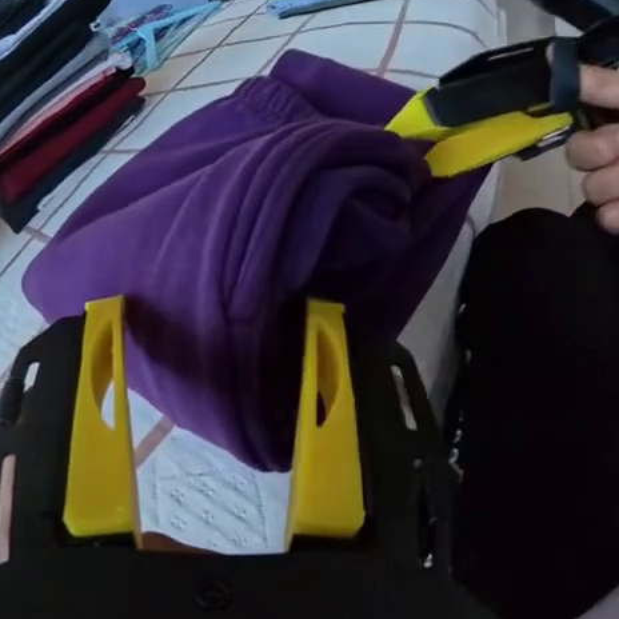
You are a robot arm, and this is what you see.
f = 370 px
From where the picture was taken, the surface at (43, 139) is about 512 millimetres away.
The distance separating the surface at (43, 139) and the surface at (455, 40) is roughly 758 millimetres.
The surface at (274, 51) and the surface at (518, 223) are 585 millimetres apart.
